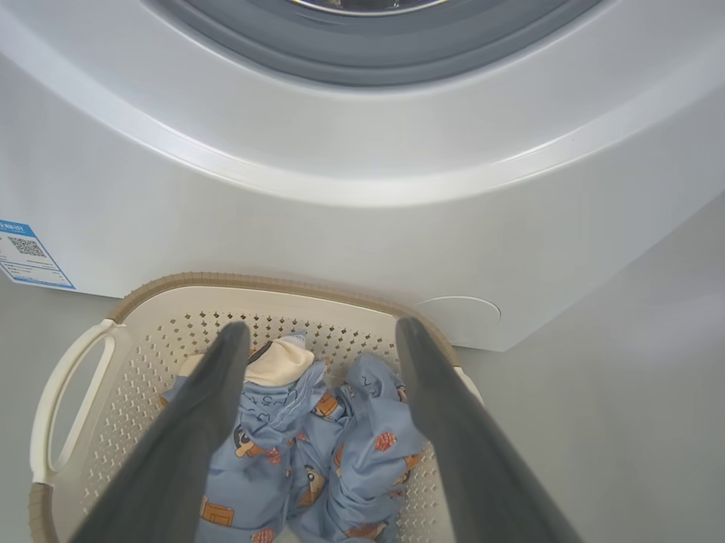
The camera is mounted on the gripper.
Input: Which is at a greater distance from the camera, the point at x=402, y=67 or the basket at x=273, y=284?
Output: The basket at x=273, y=284
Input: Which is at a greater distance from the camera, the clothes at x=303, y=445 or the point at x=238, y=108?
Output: The clothes at x=303, y=445
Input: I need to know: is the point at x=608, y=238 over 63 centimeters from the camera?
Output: No
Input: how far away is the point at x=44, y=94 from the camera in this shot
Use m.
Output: 0.183 meters
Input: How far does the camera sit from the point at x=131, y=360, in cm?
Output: 27.8 centimeters
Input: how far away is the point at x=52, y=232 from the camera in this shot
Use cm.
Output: 27.9 centimeters
